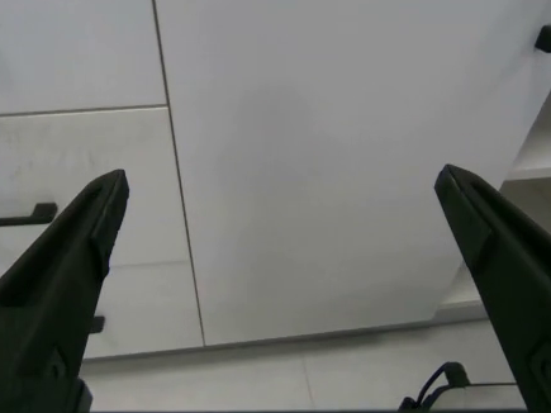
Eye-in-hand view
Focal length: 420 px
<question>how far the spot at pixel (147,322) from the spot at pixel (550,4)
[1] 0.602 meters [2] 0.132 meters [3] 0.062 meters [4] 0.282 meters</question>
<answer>[1]</answer>
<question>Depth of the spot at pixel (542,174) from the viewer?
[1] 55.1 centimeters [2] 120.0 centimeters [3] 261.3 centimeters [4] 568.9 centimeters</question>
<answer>[1]</answer>
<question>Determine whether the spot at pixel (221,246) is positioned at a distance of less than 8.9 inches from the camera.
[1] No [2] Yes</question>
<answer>[1]</answer>
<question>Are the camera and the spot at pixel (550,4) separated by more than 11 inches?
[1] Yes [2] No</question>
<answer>[1]</answer>
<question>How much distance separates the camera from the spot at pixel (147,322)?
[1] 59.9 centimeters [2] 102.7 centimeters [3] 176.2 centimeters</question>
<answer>[1]</answer>
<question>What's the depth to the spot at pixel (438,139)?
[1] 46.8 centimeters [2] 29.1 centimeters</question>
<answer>[1]</answer>
